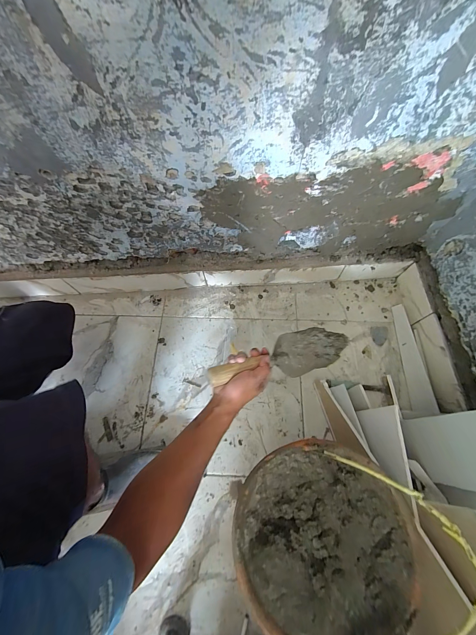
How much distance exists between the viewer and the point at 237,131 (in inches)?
15.19

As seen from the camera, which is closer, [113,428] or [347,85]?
[347,85]

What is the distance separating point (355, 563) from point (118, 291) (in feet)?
2.697

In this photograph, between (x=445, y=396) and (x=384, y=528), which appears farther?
(x=445, y=396)

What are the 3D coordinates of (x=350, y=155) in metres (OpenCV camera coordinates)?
(0.190, -0.274, 0.428)

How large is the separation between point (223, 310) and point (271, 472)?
45.2 cm

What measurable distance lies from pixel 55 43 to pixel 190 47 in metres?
0.155

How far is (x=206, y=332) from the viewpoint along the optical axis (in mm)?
737

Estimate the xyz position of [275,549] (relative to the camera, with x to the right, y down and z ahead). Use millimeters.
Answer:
(60, 368, 402)

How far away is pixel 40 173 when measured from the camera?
43.3 cm

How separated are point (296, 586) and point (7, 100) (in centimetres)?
79.5

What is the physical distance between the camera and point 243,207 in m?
0.521

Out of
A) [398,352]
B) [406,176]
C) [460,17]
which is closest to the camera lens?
[460,17]

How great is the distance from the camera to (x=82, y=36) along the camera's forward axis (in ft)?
0.946

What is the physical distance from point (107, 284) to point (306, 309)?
0.601 m

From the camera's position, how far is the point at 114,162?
0.421 metres

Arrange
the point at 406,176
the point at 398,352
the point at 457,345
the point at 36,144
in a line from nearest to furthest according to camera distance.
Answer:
the point at 36,144, the point at 406,176, the point at 457,345, the point at 398,352

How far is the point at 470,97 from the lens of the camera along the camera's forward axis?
360mm

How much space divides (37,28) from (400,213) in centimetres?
65.8

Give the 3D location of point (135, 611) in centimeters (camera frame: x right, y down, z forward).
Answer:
(-20.3, 58.2, 50.1)

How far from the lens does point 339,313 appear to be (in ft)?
2.485

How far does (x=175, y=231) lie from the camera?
0.583 metres

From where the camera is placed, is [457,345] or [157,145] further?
[457,345]
